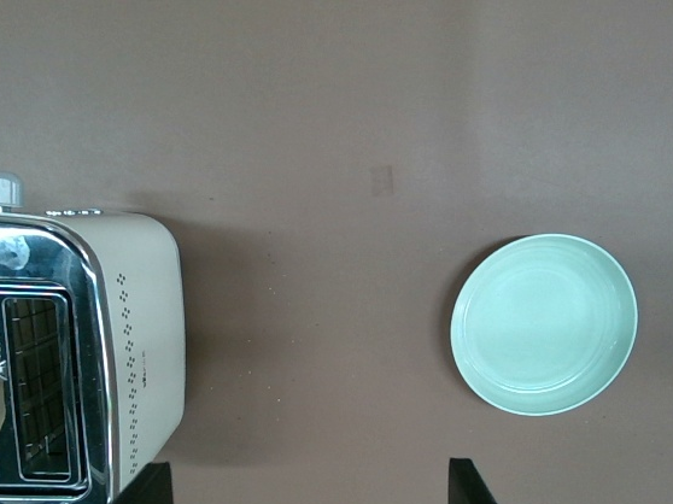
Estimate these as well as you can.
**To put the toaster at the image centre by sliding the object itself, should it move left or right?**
Right

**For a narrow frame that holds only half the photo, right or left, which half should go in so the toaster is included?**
Left

